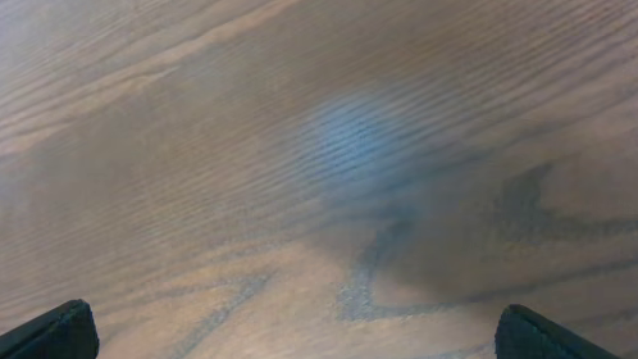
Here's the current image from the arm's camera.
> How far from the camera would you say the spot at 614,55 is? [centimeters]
23.0 cm.
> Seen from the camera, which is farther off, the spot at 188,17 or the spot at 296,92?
The spot at 188,17.
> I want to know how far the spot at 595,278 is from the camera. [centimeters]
19.6 cm.
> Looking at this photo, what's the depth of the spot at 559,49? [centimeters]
24.0 cm.
